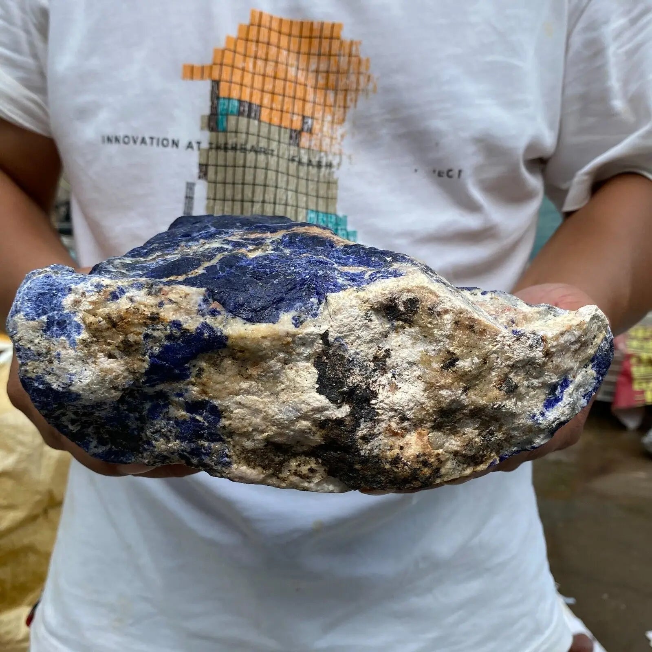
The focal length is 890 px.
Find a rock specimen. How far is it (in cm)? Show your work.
Location: (296, 361)
Opposite edges: (13, 338), (597, 384)
Size in the image = √((597 - 13)² + (384 - 338)²) = 586 px
Physical size ≈ 29.0 cm
Distance = focal length × physical size / size in the image = 890 × 29.0 / 586 = 44.0 cm
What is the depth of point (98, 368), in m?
0.43
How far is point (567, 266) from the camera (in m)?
0.61
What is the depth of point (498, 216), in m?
0.61
